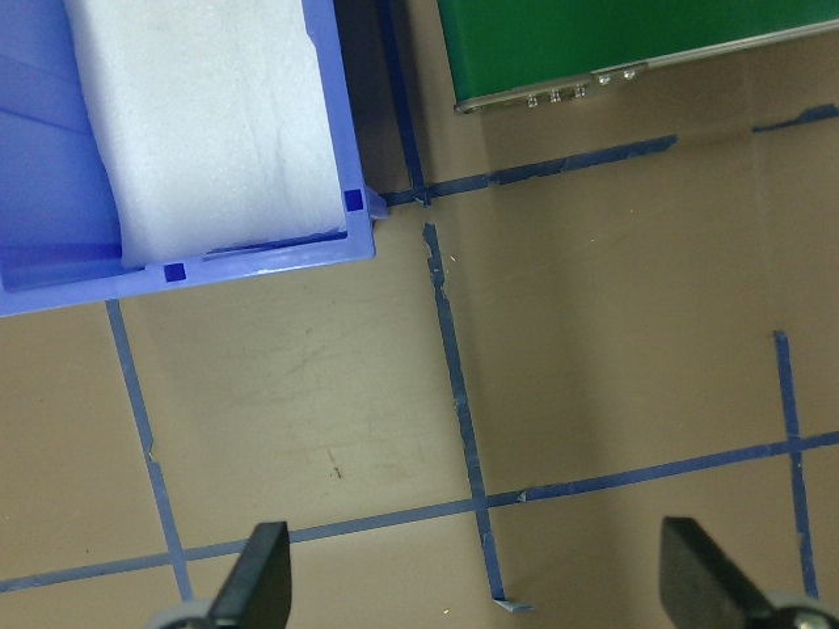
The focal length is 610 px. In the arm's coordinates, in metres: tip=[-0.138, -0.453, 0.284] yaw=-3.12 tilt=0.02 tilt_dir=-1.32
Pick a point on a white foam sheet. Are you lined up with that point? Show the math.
White foam sheet: at (202, 91)
Where the gripper would land: (445, 358)
Offset right in the picture ≈ -0.155 m
Offset up in the picture ≈ 0.187 m
Picture right, in the arm's axes = (cos(yaw), sin(yaw)) = (cos(-3.12), sin(-3.12)) = (-1.000, -0.022)
Picture up, in the arm's axes = (-sin(yaw), cos(yaw)) = (0.022, -1.000)
Move = offset right × picture right + offset up × picture up = -0.155 × (-1.000, -0.022) + 0.187 × (0.022, -1.000) = (0.159, -0.184) m
Target = tip + move = (-0.138, -0.453) + (0.159, -0.184) = (0.021, -0.637) m
Length of the move = √(0.159² + (-0.184)²) = 0.243 m
Lined up (within 0.02 m)? 0.243 ≥ 0.02, so no
